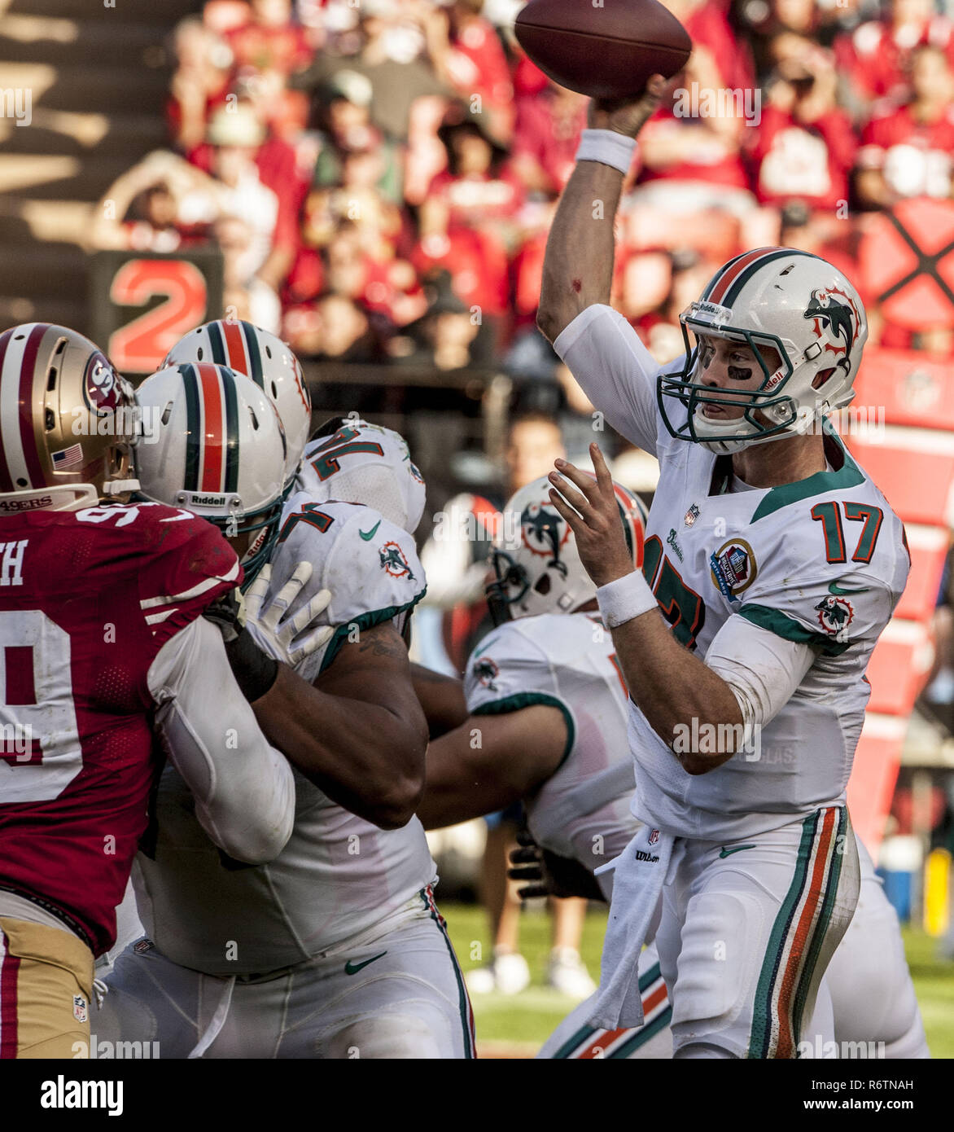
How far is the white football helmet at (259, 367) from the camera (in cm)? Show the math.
Edge pixels: (173, 346), (298, 467)
Actual size: about 32.0 cm
Size in pixels = sqrt((298 - 173)^2 + (467 - 346)^2) = 174 px
Focal length: about 3360 px
Depth = focal length * actual size / size in pixels = 3360 * 32.0 / 174 = 617.9 cm
